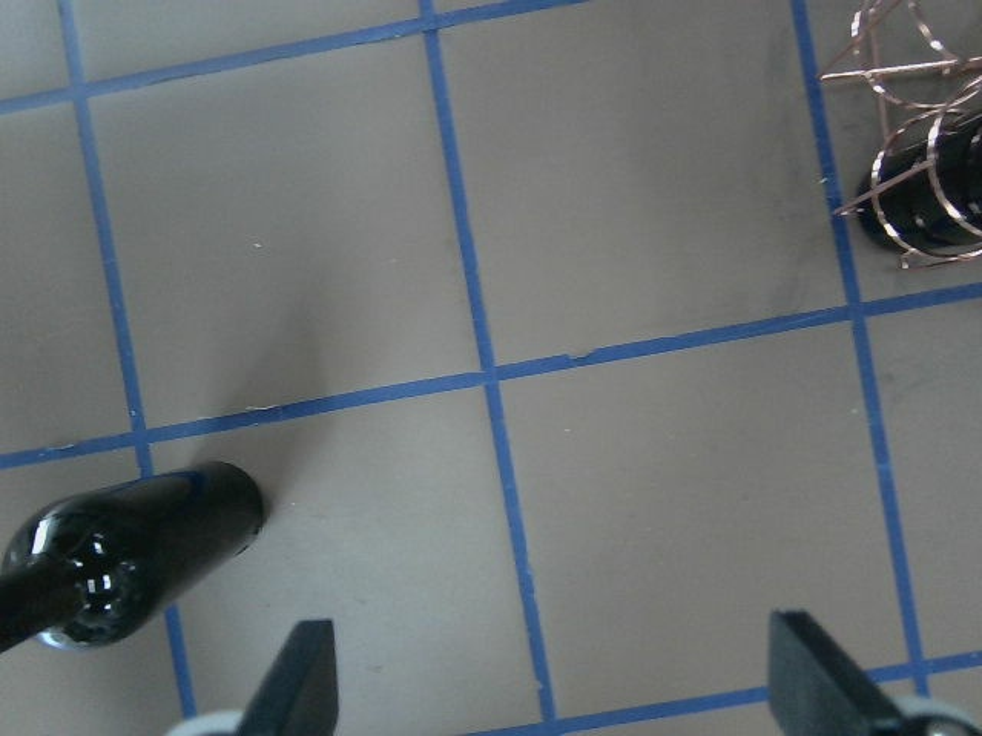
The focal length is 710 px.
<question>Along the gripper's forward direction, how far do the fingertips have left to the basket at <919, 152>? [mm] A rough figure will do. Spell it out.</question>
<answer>two hundred seventy-six millimetres</answer>
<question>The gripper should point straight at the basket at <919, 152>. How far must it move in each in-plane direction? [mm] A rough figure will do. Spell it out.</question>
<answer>right by two hundred forty-one millimetres, up by one hundred sixty-two millimetres</answer>
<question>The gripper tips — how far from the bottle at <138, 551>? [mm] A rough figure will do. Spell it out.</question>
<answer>two hundred thirty-five millimetres</answer>
